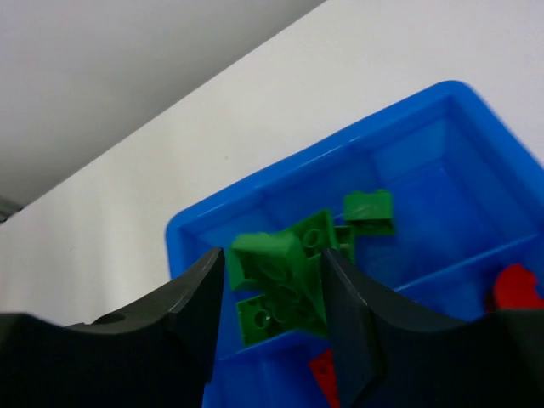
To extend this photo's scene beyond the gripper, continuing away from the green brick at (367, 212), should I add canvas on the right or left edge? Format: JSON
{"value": "left"}
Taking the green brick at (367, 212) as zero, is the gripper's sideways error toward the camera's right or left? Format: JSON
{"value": "left"}
